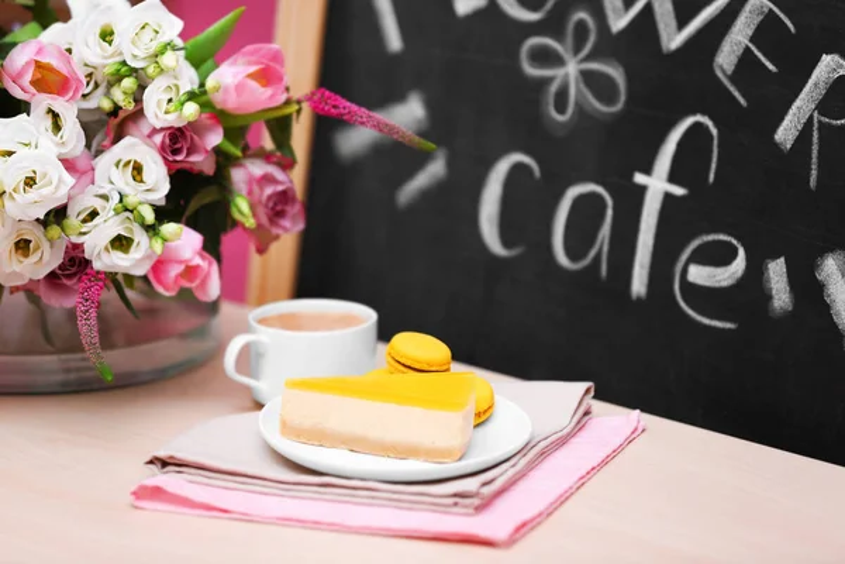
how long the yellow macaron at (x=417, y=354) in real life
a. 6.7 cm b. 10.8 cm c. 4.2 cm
c.
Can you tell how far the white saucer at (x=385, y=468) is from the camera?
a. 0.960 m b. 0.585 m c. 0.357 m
a.
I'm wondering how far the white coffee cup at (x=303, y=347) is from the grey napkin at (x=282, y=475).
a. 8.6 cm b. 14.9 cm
b.
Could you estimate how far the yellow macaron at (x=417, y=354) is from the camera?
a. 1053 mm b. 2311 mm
a.
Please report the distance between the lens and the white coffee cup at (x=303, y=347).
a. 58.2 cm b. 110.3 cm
b.
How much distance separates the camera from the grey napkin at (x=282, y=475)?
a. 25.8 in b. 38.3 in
b.
